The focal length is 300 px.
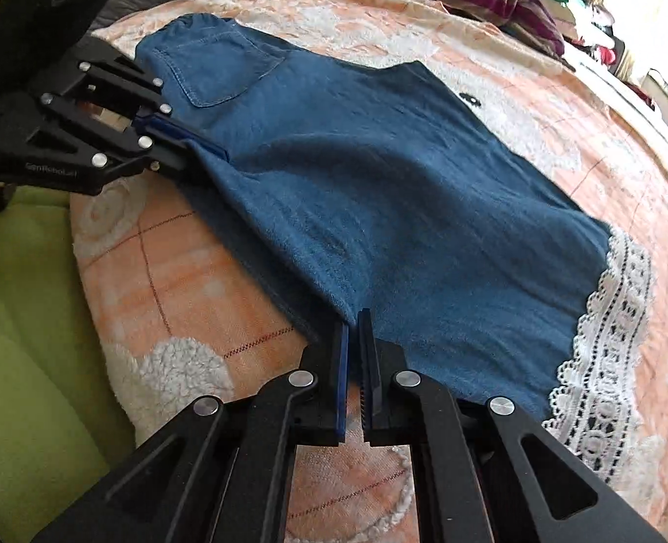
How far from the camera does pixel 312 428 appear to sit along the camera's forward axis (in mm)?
69

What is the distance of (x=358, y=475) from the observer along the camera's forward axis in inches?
3.86

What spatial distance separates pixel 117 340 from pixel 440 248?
0.17 m

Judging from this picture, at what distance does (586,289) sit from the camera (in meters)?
0.14

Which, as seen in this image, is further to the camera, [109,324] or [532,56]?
[532,56]

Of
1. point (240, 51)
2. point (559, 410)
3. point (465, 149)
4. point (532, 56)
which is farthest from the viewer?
point (532, 56)

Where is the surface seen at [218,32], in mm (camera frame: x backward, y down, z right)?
(-223, -244, -126)

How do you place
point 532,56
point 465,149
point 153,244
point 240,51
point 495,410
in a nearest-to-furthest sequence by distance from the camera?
point 495,410, point 153,244, point 465,149, point 240,51, point 532,56

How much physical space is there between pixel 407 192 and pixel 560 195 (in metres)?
0.15

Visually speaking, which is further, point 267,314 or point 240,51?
point 240,51

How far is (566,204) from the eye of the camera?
180 mm

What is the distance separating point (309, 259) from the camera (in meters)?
0.13

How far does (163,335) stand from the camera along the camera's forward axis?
0.393 ft

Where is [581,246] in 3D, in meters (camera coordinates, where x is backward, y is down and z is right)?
(-0.137, -0.012, 0.150)

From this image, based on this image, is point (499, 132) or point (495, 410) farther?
point (499, 132)

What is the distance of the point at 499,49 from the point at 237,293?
59.1 centimetres

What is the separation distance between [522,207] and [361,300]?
111mm

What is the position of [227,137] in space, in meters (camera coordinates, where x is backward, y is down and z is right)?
(-0.177, -0.087, -0.071)

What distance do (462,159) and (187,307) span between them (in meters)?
0.20

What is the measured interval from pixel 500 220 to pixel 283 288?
0.386 feet

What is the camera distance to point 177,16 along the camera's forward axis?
0.36 metres

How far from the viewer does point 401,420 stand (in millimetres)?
68

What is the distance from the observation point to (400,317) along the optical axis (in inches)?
5.09
